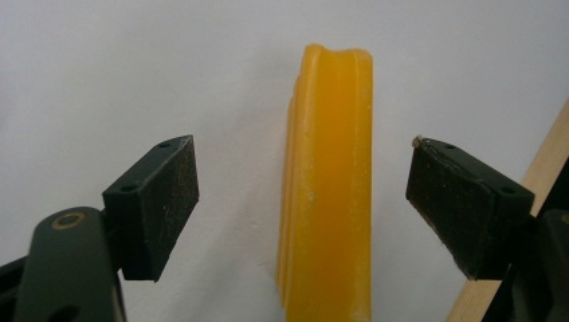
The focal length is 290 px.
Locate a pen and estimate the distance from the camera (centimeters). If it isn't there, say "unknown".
unknown
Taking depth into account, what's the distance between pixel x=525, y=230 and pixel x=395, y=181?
roughly 11.6 centimeters
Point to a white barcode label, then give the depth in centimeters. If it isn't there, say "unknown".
unknown
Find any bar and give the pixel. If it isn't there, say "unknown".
x=329, y=195
